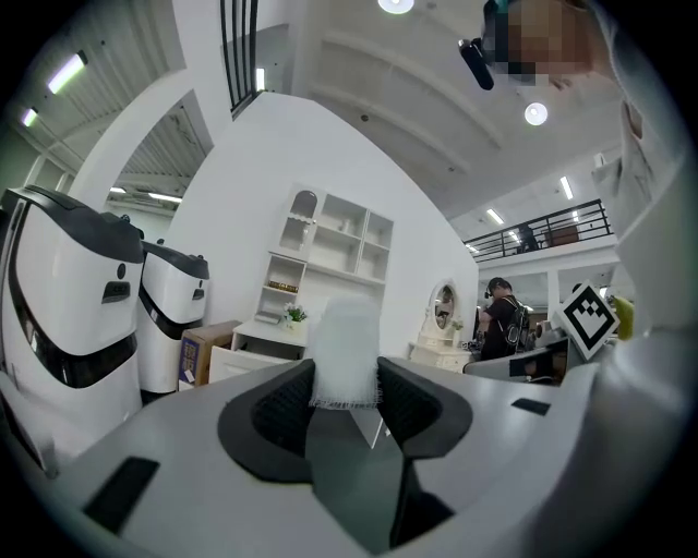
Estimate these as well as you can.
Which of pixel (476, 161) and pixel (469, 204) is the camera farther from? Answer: Pixel (469, 204)
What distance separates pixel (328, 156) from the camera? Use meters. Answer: Roughly 1.63 metres
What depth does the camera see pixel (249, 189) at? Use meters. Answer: Roughly 1.33 metres
